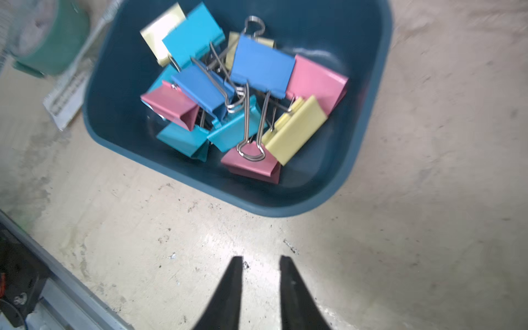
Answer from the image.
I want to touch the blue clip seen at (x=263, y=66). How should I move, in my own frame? Right: 0 centimeters / up: 9 centimeters / forward: 12 centimeters.
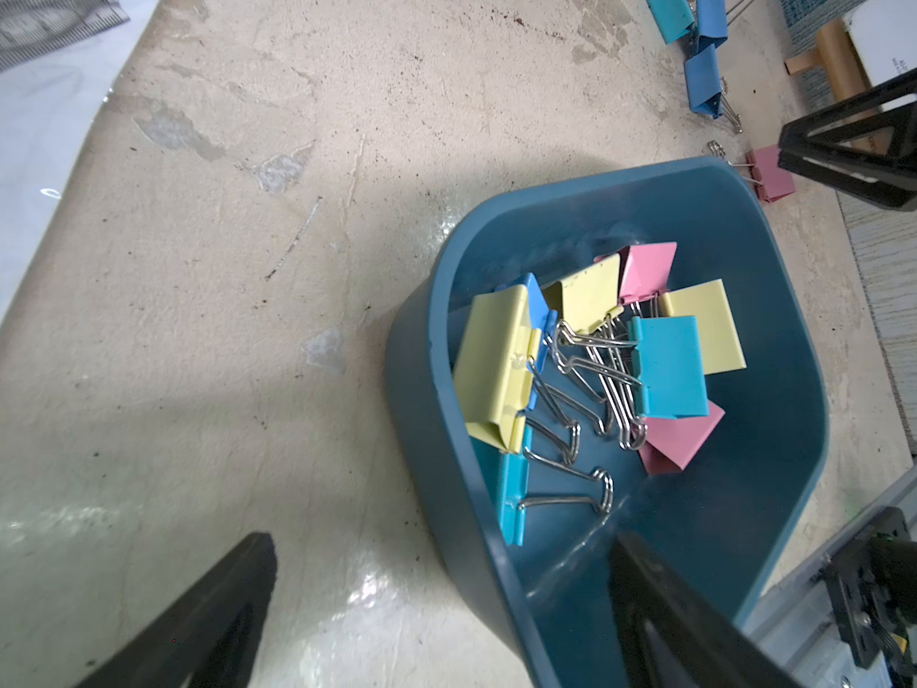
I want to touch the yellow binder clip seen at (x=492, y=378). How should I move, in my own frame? Right: 1 centimeter / up: 2 centimeters / forward: 5 centimeters.
